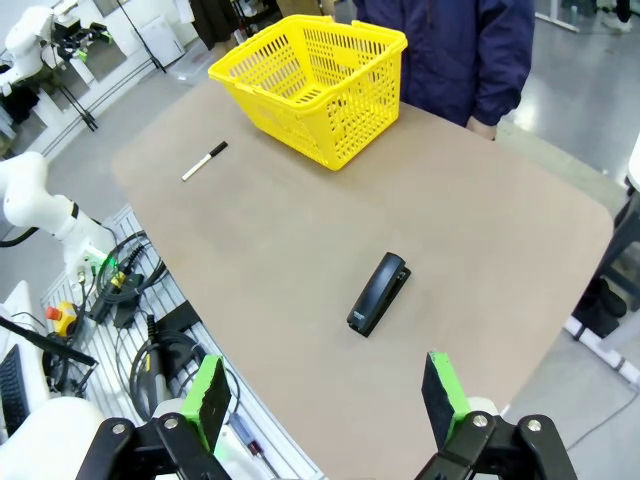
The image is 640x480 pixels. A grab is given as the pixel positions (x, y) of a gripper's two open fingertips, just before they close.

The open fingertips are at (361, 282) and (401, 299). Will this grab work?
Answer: Yes

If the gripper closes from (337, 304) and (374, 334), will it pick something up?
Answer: No

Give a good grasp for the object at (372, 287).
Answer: [[351, 296], [410, 288]]

